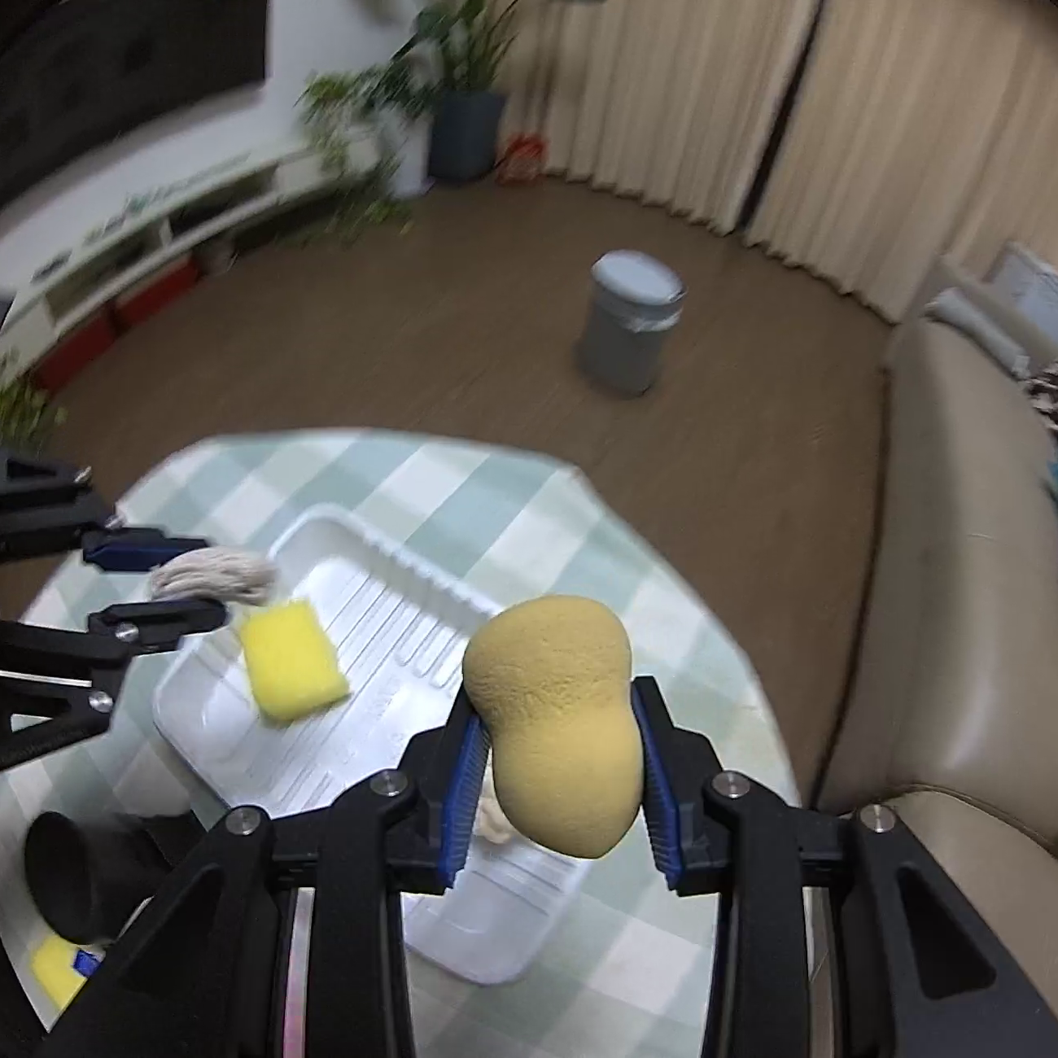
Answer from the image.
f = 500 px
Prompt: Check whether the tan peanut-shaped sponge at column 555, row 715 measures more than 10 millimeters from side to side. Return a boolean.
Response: true

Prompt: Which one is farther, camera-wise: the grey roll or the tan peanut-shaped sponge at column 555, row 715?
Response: the grey roll

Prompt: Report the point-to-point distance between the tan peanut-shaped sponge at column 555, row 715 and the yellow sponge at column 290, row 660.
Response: about 237 millimeters

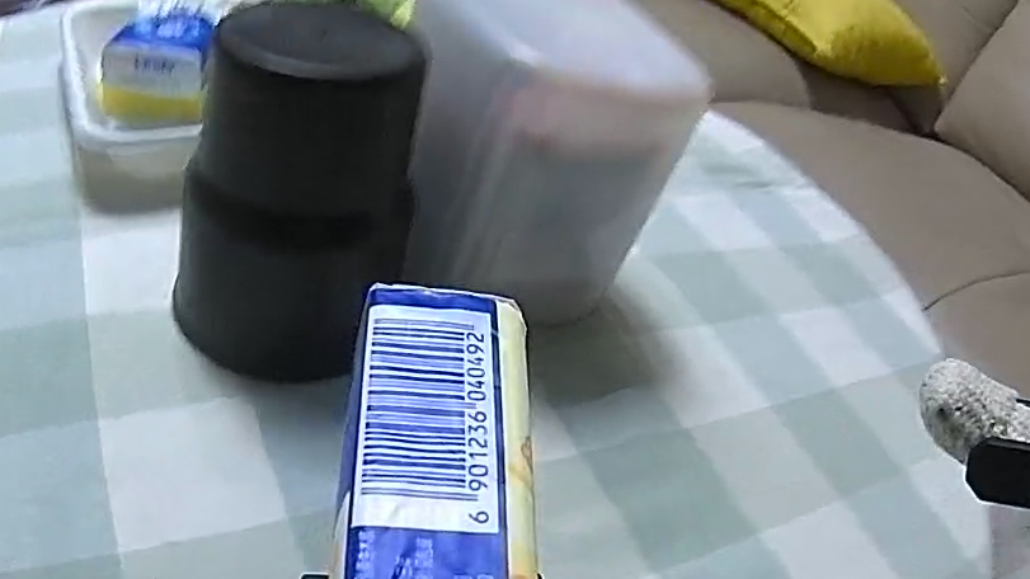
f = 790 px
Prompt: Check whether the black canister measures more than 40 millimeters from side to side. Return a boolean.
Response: true

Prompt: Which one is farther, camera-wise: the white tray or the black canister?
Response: the white tray

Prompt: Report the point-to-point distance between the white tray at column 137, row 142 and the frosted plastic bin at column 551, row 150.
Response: about 181 millimeters

